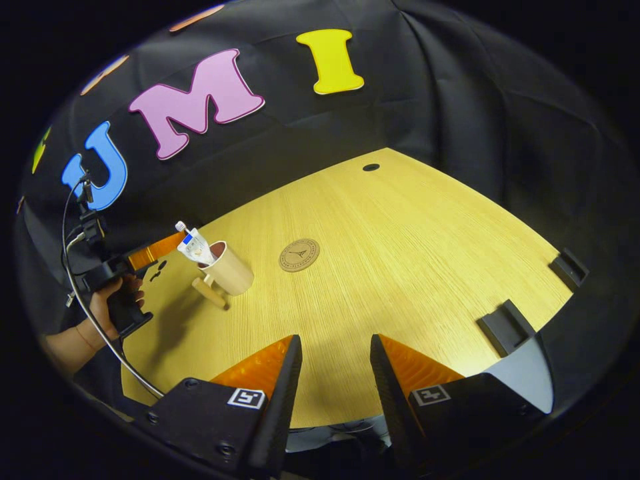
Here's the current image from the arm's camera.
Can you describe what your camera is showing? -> A light wooden table holds a mug and a round coaster, with a hand-held gripper holding a white tube at the mug on the left, my own gripper's jaws in front, and big colourful letters on a black cloth behind.
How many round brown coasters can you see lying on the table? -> One.
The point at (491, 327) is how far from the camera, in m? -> ~0.181m
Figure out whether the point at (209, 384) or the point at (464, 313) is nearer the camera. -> the point at (209, 384)
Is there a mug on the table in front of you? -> Yes, there is.
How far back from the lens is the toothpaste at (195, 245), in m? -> ~0.328m
